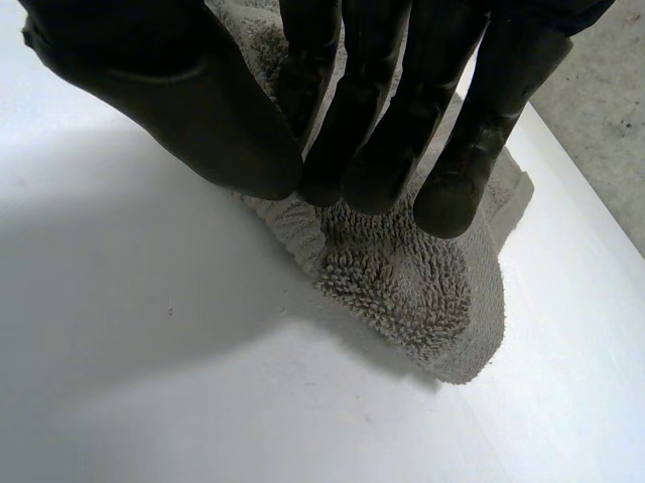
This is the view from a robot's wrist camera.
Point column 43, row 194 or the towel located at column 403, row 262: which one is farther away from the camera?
the towel located at column 403, row 262
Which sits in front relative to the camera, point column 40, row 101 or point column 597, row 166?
point column 40, row 101
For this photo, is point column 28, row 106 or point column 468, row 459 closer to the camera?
point column 28, row 106
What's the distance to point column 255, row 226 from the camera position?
141 mm
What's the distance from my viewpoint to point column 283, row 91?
139 mm
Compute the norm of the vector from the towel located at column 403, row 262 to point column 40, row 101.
128 mm
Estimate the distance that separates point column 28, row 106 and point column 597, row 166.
668 mm
